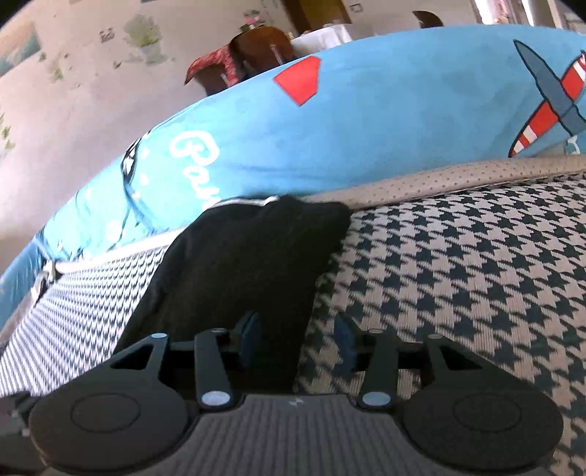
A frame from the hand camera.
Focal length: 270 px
Prompt: Depth reading at the red cloth located at (229,62)?
Response: 114.5 centimetres

Prompt: Which is closest to the camera between the spot at pixel (359,462) and the garment located at (242,271)?
Response: The spot at pixel (359,462)

Prompt: In the actual world, the red cloth located at (229,62) is how far from the spot at pixel (183,178)?
Response: 120.7 centimetres

Prompt: Determine the distance from the spot at pixel (359,462) to the garment located at (242,271).
Response: 19.1 centimetres

